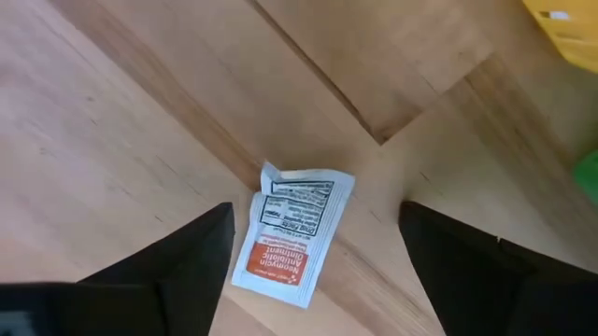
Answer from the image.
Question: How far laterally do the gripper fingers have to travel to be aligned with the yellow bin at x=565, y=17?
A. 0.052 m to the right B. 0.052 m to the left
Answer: A

